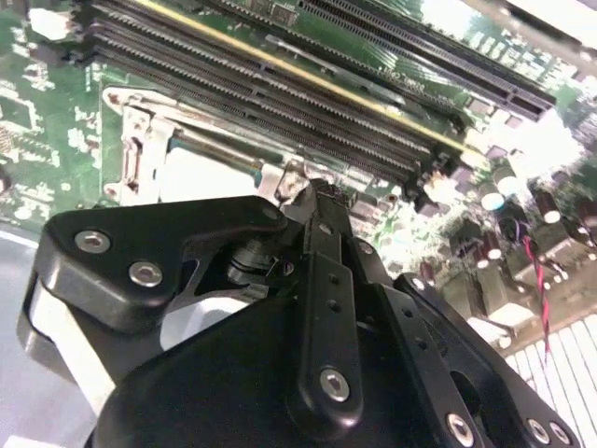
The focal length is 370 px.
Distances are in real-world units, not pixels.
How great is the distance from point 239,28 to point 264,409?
0.384 feet

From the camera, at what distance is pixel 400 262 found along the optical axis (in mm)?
198

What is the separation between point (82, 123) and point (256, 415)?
157 mm

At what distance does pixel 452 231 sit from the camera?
177mm

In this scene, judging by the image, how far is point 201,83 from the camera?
14.1 centimetres

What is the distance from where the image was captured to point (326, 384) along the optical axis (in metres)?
0.062

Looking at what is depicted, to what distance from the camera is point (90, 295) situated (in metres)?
0.066

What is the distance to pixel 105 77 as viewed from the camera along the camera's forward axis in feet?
0.482

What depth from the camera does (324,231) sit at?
0.122m

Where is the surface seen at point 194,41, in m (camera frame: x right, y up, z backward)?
(-0.036, 0.064, -0.129)

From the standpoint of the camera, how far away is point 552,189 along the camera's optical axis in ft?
0.503

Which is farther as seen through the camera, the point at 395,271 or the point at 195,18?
the point at 395,271

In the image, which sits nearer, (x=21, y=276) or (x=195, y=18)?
(x=195, y=18)

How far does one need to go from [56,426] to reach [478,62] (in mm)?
232

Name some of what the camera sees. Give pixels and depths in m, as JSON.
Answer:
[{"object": "cover", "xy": [141, 154], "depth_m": 0.165}]

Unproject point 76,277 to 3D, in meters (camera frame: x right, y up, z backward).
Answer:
(-0.039, -0.010, -0.065)

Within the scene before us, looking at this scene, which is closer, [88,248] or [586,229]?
[88,248]

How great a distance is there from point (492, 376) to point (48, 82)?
18.9 cm
